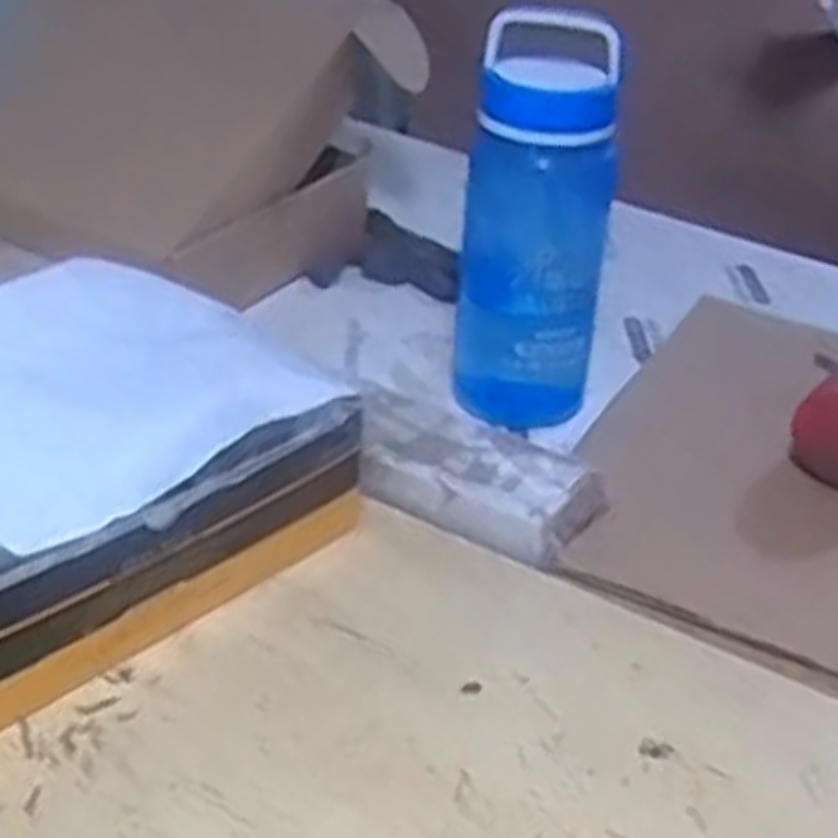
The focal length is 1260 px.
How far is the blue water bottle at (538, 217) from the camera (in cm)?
89.4
